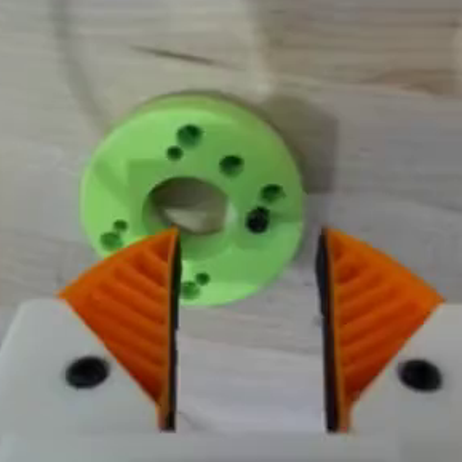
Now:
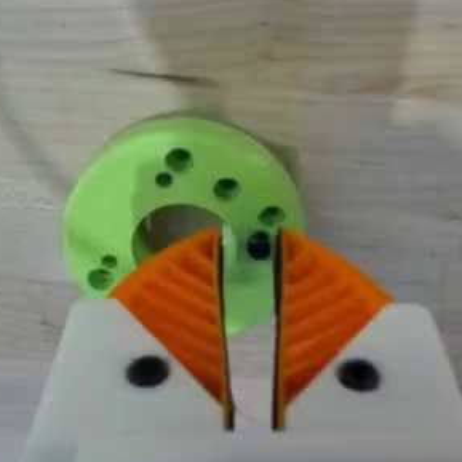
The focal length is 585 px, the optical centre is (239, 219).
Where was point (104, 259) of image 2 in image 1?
[116, 224]
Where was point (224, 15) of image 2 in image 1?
[242, 2]
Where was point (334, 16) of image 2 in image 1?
[346, 9]
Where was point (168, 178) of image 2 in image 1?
[178, 152]
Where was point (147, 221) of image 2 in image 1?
[157, 191]
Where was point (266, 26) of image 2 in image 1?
[280, 15]
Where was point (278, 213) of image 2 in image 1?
[279, 191]
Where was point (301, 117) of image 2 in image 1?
[309, 103]
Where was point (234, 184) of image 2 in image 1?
[239, 162]
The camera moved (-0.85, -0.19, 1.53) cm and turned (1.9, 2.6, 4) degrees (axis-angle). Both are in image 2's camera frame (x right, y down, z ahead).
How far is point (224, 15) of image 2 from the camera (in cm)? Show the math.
Match in image 1: (242, 2)
Lens distortion: small
Without the rotation = (242, 2) rotated by (-1.9, -2.6, -4) degrees = (201, 25)
Disparity in x = 201 - 224 = -23 px
Pixels from centre = 201 - 239 = -38 px
Depth = (focal length × move right - pixels from centre × move ahead) / disparity = (585 × (-0.85) - (-38) × 1.53) / (-23) = (-497.25 - (-58.14)) / (-23) = -439.11 / (-23) = 19.1 cm
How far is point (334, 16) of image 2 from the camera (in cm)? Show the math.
Match in image 1: (346, 9)
Lens distortion: small
Without the rotation = (346, 9) rotated by (-1.9, -2.6, -4) degrees = (304, 26)
Disparity in x = 304 - 334 = -30 px
Pixels from centre = 304 - 239 = 65 px
Depth = (focal length × move right - pixels from centre × move ahead) / disparity = (585 × (-0.85) - 65 × 1.53) / (-30) = (-497.25 - 99.45) / (-30) = -596.7 / (-30) = 19.9 cm
